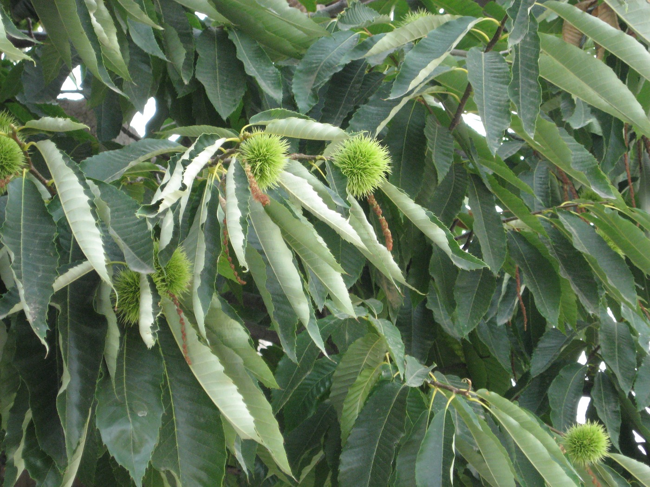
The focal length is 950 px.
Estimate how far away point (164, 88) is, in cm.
108.0
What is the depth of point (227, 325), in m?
0.73
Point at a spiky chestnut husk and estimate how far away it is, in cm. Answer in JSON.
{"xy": [362, 163], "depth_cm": 76.1}
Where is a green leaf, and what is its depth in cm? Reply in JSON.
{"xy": [79, 355], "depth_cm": 68.1}
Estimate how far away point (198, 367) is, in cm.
69.9
